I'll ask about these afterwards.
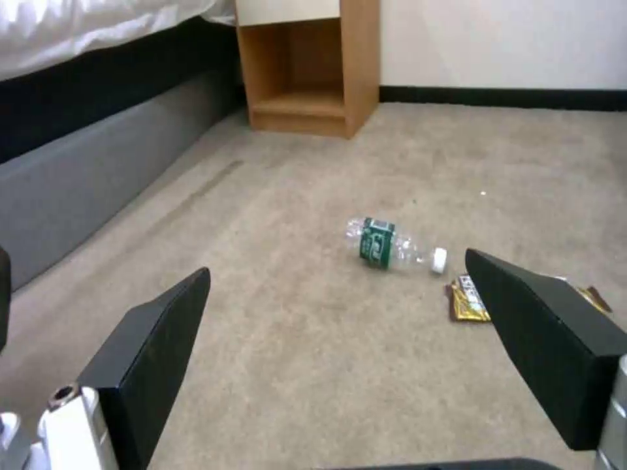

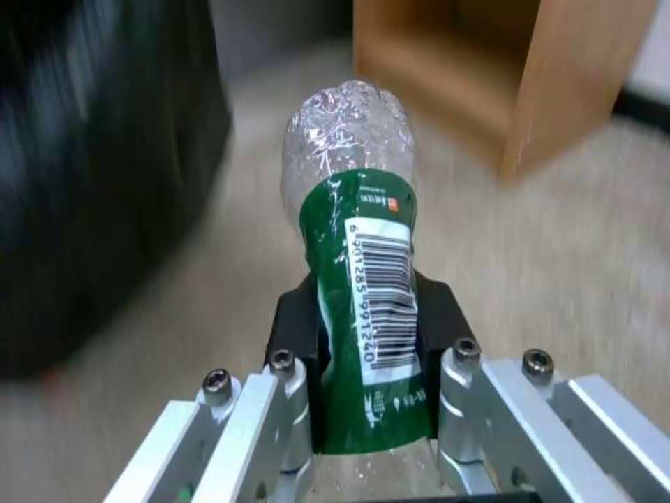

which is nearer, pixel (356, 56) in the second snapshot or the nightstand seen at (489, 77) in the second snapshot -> the nightstand seen at (489, 77) in the second snapshot
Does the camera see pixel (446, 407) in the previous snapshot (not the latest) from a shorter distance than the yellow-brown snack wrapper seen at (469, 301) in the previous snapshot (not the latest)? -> yes
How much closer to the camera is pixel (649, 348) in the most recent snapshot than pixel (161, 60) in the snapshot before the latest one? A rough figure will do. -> 591 millimetres
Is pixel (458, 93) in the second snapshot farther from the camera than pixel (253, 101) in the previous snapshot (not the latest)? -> no
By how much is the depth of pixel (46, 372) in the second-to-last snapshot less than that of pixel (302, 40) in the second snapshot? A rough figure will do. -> 351 millimetres
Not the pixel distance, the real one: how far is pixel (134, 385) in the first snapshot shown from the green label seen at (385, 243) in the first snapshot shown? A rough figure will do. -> about 511 millimetres
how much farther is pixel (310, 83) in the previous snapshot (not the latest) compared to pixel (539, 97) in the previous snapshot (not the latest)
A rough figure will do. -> about 300 millimetres
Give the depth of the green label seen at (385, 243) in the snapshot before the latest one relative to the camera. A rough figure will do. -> about 561 millimetres
